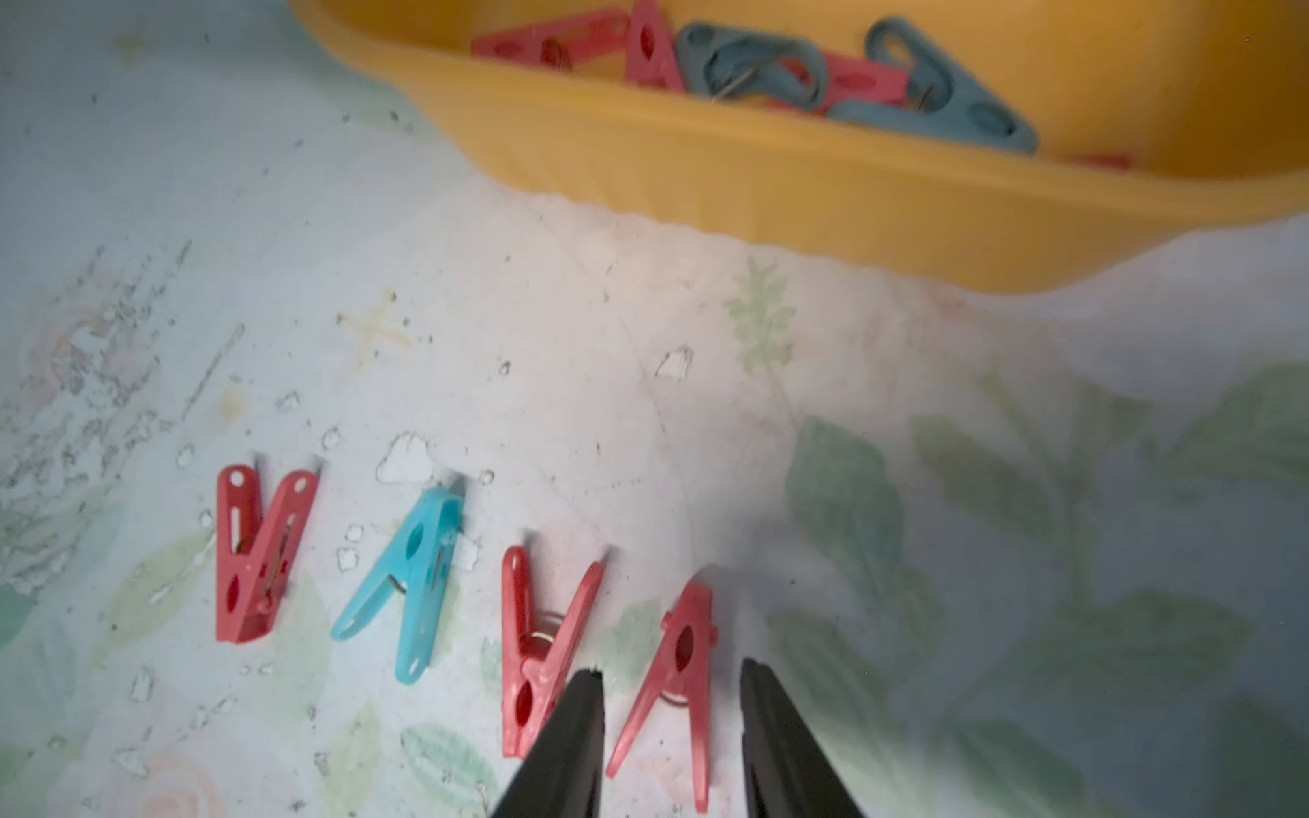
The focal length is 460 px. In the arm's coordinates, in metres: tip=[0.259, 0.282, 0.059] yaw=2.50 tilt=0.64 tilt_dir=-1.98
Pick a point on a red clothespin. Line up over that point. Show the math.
Red clothespin: at (679, 669)
Where the gripper would land: (683, 639)
Gap right in the picture ≈ -0.001 m
Gap up in the picture ≈ -0.008 m
Picture right, in the arm's axes = (cos(yaw), sin(yaw)) = (cos(2.50), sin(2.50)) = (-0.801, 0.598)
Picture up, in the arm's axes = (-sin(yaw), cos(yaw)) = (-0.598, -0.801)
Move = gap right × picture right + gap up × picture up = -0.001 × (-0.801, 0.598) + (-0.008) × (-0.598, -0.801) = (0.006, 0.006) m
New position = tip + move = (0.259, 0.282) + (0.006, 0.006) = (0.265, 0.288) m
Length of the move = √(0.006² + 0.006²) = 0.008 m
Lined up before the move (within 0.02 m)? 0.008 < 0.02, so yes
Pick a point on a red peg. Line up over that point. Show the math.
Red peg: at (538, 662)
Where the gripper would land: (683, 639)
Gap right in the picture ≈ -0.043 m
Gap up in the picture ≈ -0.008 m
Picture right, in the arm's axes = (cos(yaw), sin(yaw)) = (cos(2.50), sin(2.50)) = (-0.801, 0.598)
Picture up, in the arm's axes = (-sin(yaw), cos(yaw)) = (-0.598, -0.801)
Move = gap right × picture right + gap up × picture up = -0.043 × (-0.801, 0.598) + (-0.008) × (-0.598, -0.801) = (0.039, -0.019) m
New position = tip + move = (0.259, 0.282) + (0.039, -0.019) = (0.298, 0.263) m
Length of the move = √(0.039² + (-0.019)²) = 0.043 m
Lined up before the move (within 0.02 m)? 0.043 ≥ 0.02, so no
